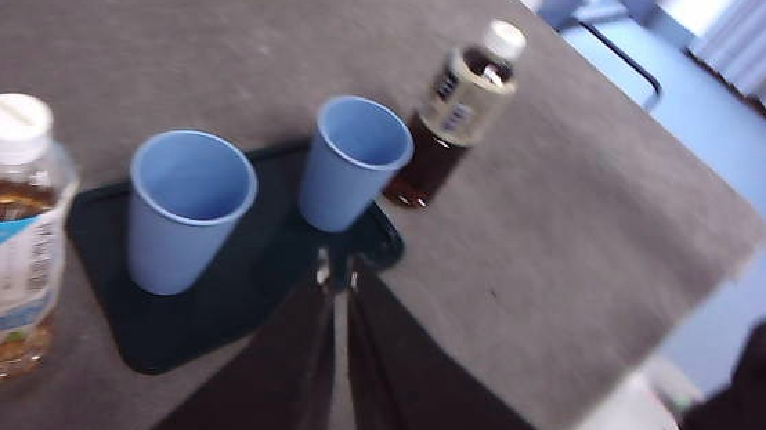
Along where the gripper points, the separation between its tips and the bottle seen at [3, 187] is 6.4 inches.
The gripper is lined up with the tray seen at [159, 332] once it moves 5.2 inches to the left and 9.0 inches down.
The left/right displacement of the bottle seen at [3, 187] relative to the tool tip is 6.3 inches to the left.
Measured along the approach axis, the fingertips are short of the tray by 10.7 inches.
